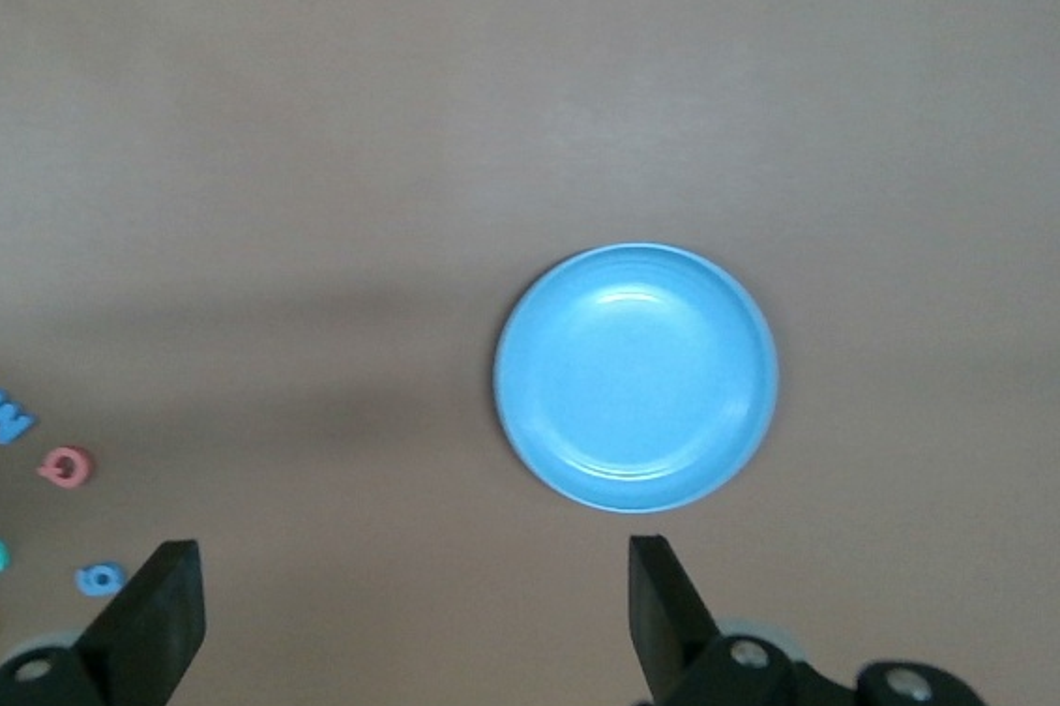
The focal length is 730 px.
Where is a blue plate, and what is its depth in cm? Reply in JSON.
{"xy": [637, 354], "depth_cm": 53.3}
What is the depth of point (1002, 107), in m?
0.51
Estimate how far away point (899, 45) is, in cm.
51.0
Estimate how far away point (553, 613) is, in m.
0.56
